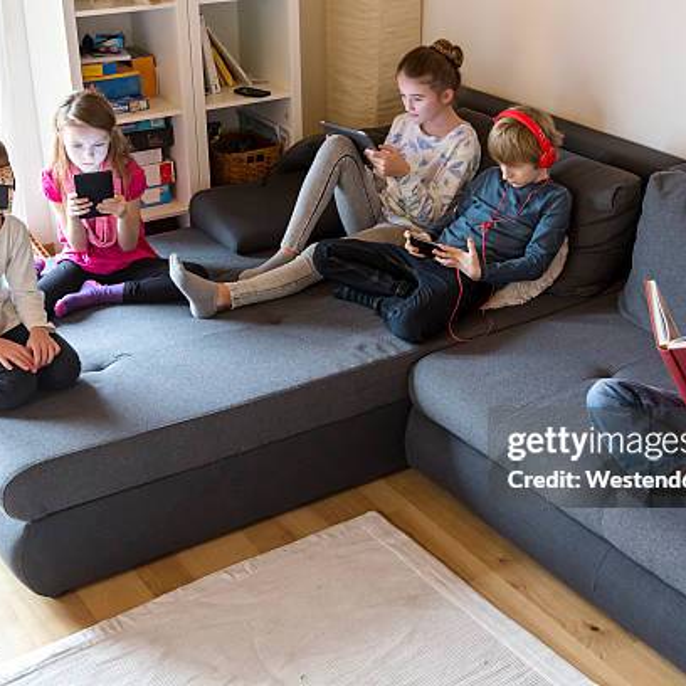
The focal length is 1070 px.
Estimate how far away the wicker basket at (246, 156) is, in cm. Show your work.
Opposite edges: (210, 153), (281, 153)
Physical size ≈ 25.5 cm
Apparent size = 281 - 210 = 71 px
Depth = focal length * physical size / apparent size = 1070 * 25.5 / 71 = 384.3 cm
